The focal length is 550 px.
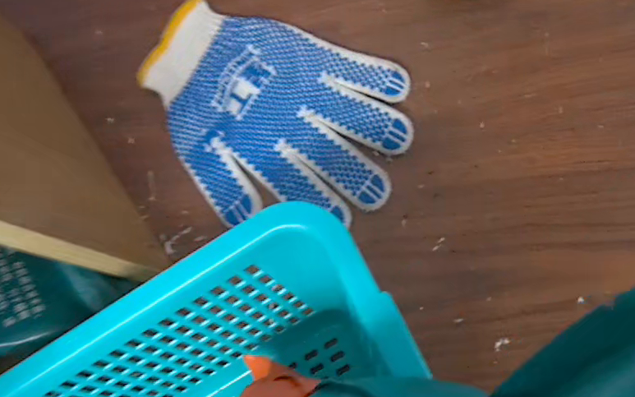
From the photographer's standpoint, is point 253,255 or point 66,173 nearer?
point 253,255

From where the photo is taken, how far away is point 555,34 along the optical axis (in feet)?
1.180

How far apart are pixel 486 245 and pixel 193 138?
0.220 meters

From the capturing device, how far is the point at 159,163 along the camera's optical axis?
422 millimetres

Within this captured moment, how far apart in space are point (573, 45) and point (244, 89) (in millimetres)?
223

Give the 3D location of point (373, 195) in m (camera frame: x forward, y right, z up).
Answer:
(0.362, 0.038, 0.000)

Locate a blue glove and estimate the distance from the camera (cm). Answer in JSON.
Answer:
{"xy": [279, 115], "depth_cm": 40.3}

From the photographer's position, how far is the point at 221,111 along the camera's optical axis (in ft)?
1.372

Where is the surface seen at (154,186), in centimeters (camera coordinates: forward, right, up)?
(41.8, -11.6, 0.6)

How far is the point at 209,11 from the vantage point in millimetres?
442

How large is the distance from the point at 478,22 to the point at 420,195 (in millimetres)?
117

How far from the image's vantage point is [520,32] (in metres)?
0.367

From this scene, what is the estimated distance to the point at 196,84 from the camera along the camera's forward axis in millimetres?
428

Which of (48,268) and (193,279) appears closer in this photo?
(193,279)

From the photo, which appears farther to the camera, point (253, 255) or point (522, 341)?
point (522, 341)

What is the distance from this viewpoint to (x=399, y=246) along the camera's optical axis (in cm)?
35.0

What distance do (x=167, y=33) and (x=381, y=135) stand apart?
187 mm

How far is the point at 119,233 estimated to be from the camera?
362mm
